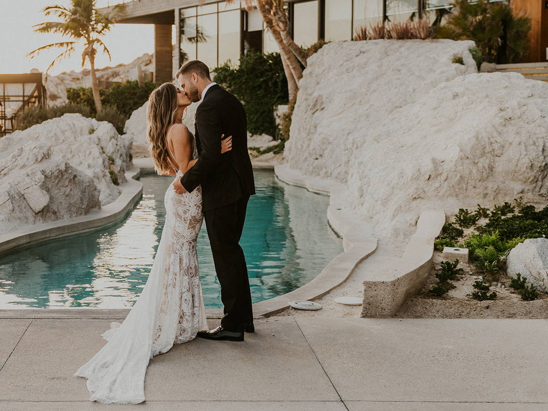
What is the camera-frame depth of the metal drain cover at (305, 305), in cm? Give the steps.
Edge pixels: (289, 304), (321, 306)
Real size across the line of sight ~ 29.8 cm
Apparent size = sqrt((321 - 289)**2 + (306 - 304)**2) = 32 px
Focal length ~ 650 px
Depth = focal length * real size / apparent size = 650 * 29.8 / 32 = 605.3 cm
